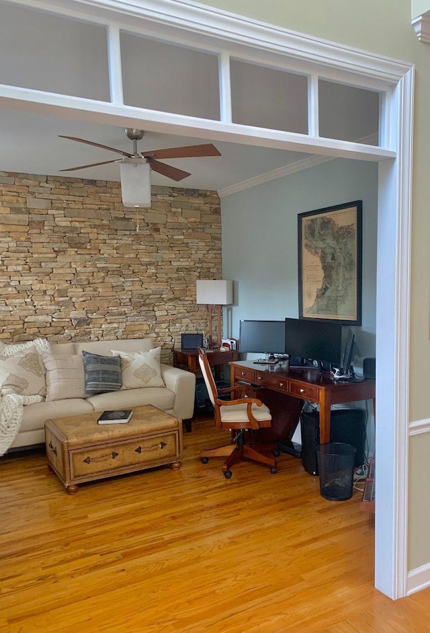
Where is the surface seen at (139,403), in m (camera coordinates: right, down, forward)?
(-0.72, 0.84, 4.65)

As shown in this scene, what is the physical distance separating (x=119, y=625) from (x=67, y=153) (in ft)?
11.7

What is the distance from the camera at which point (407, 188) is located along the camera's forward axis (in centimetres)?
226

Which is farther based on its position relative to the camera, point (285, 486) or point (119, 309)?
point (119, 309)

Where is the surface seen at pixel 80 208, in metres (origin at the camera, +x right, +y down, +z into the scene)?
(-1.44, -1.16, 5.23)

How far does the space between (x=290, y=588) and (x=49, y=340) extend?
3.64 metres

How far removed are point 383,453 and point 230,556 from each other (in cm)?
106

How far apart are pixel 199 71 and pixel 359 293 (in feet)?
7.08

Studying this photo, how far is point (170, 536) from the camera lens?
116 inches

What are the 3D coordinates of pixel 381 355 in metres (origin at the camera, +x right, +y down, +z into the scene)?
(0.81, 0.19, 2.36)

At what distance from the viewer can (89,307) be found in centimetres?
532

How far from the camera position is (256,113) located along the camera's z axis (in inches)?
131

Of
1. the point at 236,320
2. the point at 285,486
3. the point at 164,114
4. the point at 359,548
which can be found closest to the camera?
the point at 164,114

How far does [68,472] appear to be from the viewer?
3.57 metres

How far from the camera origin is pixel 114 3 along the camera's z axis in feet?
5.10

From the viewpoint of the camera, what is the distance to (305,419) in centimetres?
387

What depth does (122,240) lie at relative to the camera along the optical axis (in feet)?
17.9

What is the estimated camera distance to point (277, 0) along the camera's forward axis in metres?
1.90

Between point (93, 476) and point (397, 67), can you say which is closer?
point (397, 67)

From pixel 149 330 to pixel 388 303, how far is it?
3752 mm

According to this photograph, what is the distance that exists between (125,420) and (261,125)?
97.5 inches

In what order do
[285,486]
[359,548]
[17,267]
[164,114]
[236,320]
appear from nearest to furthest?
1. [164,114]
2. [359,548]
3. [285,486]
4. [17,267]
5. [236,320]

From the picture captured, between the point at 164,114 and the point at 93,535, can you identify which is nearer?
the point at 164,114
